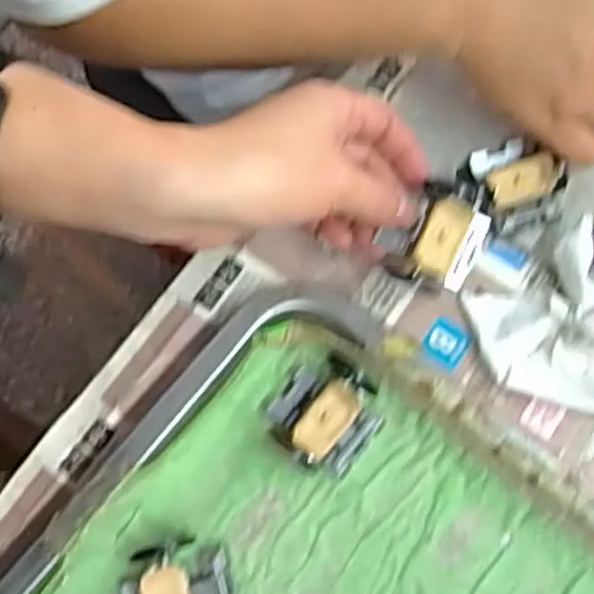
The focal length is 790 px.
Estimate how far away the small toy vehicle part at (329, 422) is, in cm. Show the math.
Edges: (362, 372), (293, 456)
Physical span ≈ 4.8 cm
Span in pixels = √((362 - 293)² + (456 - 372)²) = 109 px
Distance from the camera = focal length × physical span / span in pixels = 790 × 4.8 / 109 = 34.8 cm
